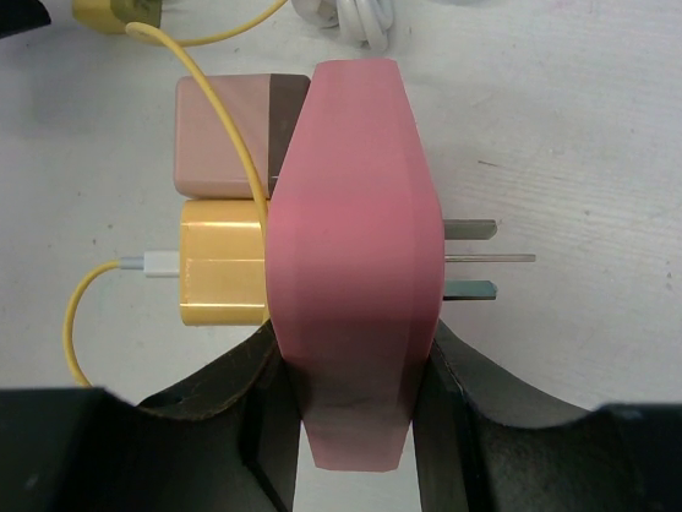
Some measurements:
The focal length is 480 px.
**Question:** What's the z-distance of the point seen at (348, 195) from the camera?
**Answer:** 9 cm

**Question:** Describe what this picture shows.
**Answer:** A dark gripper is around a long pink object above a pale surface, with metal prongs showing to its right and a yellow block, a pinkish block and some cords nearby.

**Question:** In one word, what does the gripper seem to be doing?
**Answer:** Grasping

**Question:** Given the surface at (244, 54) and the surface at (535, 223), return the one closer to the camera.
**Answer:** the surface at (535, 223)

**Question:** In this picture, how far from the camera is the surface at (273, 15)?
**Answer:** 27 cm

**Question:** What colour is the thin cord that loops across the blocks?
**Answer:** The cord is yellow.

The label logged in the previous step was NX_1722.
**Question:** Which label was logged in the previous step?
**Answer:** The label logged was NX_1722.

